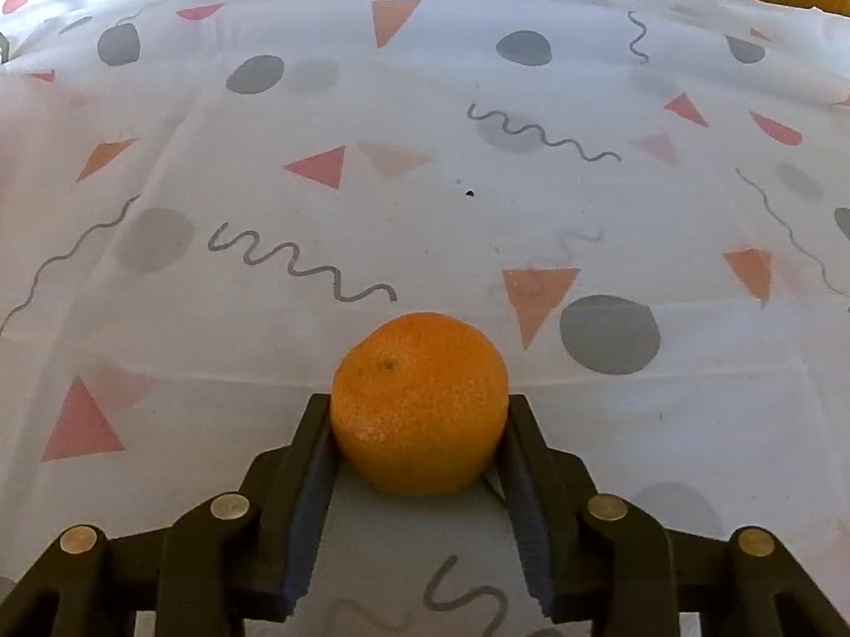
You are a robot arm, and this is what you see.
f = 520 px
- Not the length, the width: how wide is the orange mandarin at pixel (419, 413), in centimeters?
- ~3.7 cm
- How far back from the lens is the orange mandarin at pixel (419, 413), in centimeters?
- ~9.6 cm
